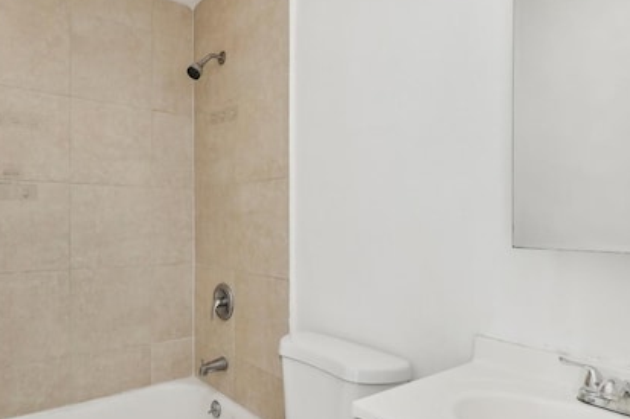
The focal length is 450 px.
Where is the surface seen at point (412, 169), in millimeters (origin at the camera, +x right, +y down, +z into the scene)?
(263, -109, 1320)

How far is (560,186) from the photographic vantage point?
1.04 meters

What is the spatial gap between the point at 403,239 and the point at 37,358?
1.59 meters

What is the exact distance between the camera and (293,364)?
1396 mm

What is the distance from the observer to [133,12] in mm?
2086

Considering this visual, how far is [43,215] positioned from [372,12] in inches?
59.4

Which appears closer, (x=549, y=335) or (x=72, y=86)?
(x=549, y=335)

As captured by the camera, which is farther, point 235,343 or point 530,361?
point 235,343

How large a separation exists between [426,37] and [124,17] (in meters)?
1.49

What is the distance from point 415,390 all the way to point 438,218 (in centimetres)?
49

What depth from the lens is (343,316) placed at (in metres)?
1.49

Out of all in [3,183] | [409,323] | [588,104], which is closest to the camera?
[588,104]

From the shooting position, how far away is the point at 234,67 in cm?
199

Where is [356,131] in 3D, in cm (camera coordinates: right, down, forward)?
(12, -25, 148)

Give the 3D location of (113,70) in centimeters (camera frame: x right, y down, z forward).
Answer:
(-94, -65, 201)

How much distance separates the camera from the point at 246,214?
1.89 m

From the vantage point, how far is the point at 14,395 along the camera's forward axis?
168 cm

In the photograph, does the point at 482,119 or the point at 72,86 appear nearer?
the point at 482,119

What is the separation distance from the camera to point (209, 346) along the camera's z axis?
2.11 metres

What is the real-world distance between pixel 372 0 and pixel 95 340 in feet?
5.81

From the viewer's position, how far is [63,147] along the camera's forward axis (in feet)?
6.04

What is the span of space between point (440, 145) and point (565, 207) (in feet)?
1.12

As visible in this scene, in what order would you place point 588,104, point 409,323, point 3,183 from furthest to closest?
point 3,183, point 409,323, point 588,104
